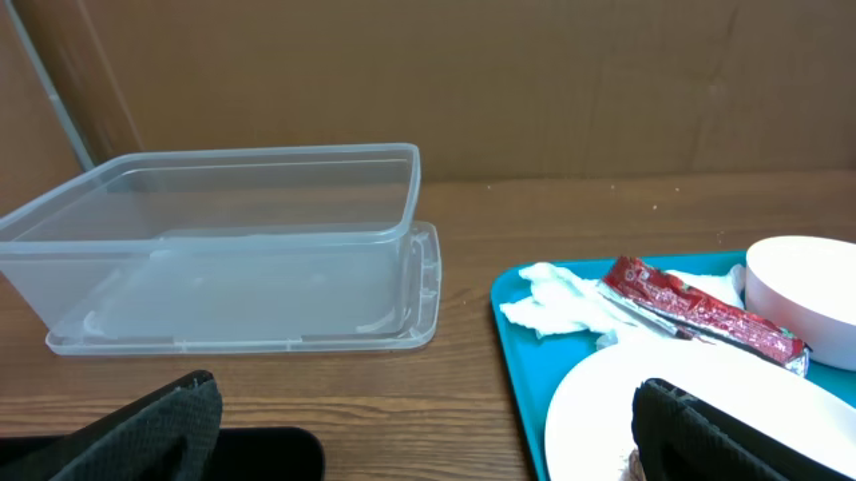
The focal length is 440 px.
**Question:** Horizontal alignment with the teal tray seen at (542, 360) requires moving which way, left or right?
(1) left
(2) right
**Answer:** (2) right

**Question:** Check whether the plate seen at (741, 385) lies right of the TCP.
(1) Yes
(2) No
**Answer:** (1) Yes

**Question:** Can you tell how far the teal tray is from the camera?
(1) 902 millimetres
(2) 532 millimetres
(3) 314 millimetres
**Answer:** (3) 314 millimetres

**Question:** how far ahead along the gripper direction is the plate
(1) 132 millimetres
(2) 240 millimetres
**Answer:** (1) 132 millimetres

